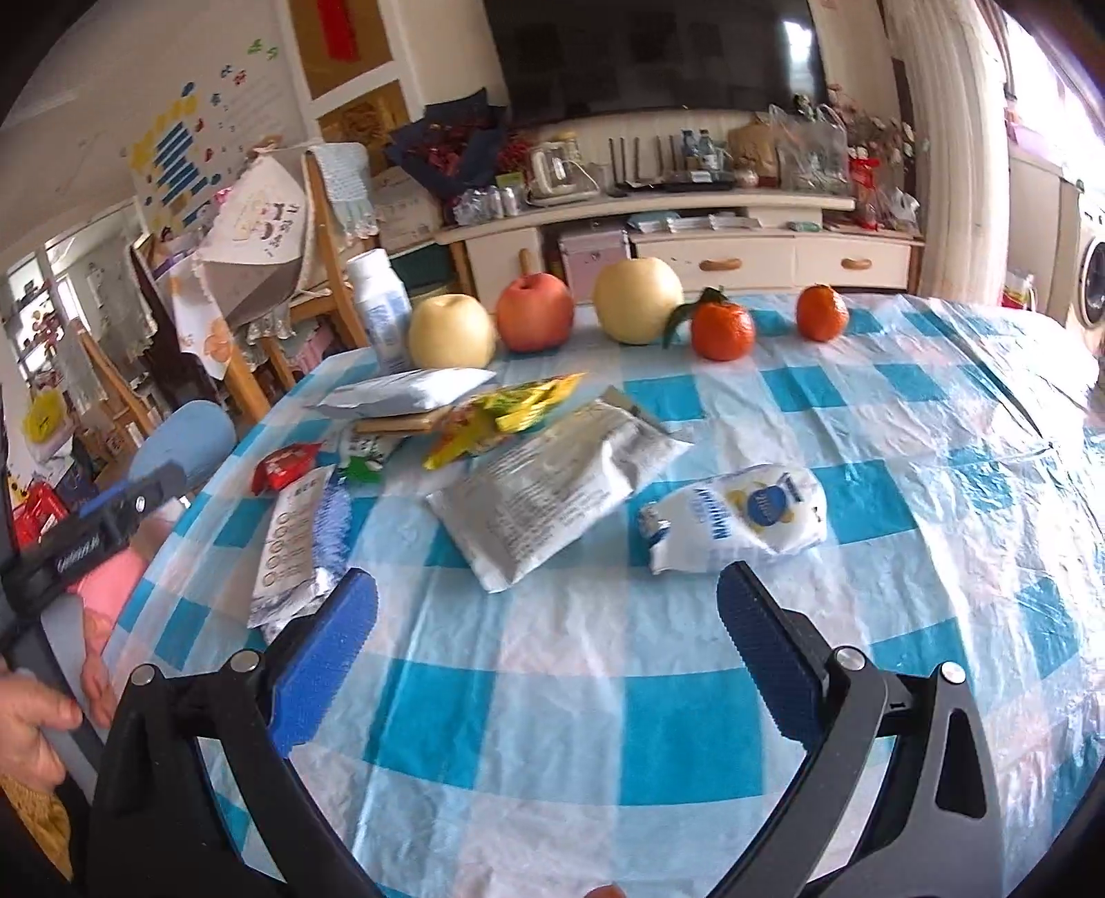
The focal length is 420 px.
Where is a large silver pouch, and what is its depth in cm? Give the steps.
Position in the image: (553, 491)
Opposite edges: (458, 549), (653, 418)
Size in the image = √((653 − 458)² + (549 − 418)²) = 235 px
Real size ≈ 13.2 cm
Distance = focal length × real size ÷ size in the image = 420 × 13.2 ÷ 235 = 23.6 cm
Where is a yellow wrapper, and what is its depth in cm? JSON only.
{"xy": [504, 414], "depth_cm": 25.0}
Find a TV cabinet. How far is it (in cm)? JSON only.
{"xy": [691, 241], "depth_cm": 117.1}
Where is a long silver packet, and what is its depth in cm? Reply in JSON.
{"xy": [293, 545], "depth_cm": 22.0}
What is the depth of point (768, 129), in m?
1.012
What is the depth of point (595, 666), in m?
0.161
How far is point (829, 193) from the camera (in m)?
0.989
